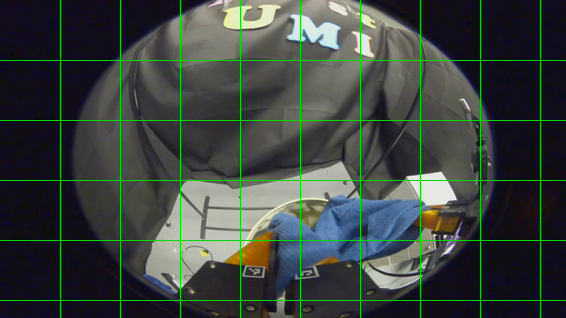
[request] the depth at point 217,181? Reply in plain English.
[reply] Point 217,181 sits 1.042 metres from the camera.
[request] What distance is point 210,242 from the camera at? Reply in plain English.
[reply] Point 210,242 is at a depth of 0.646 metres.
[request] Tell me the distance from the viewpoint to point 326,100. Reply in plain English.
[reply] The picture puts point 326,100 at a depth of 0.844 metres.
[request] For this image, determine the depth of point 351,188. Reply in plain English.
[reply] Point 351,188 has a depth from the camera of 1.104 metres.
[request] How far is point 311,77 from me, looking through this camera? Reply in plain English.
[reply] In camera coordinates, point 311,77 has a depth of 0.707 metres.
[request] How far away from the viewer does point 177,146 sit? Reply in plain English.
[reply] Point 177,146 lies at roughly 0.774 metres from the camera.
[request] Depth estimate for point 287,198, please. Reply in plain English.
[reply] Measured from the camera, point 287,198 is 1.003 metres away.
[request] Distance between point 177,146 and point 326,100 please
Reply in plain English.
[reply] Taking depth into account, point 177,146 and point 326,100 are 1.091 metres apart.
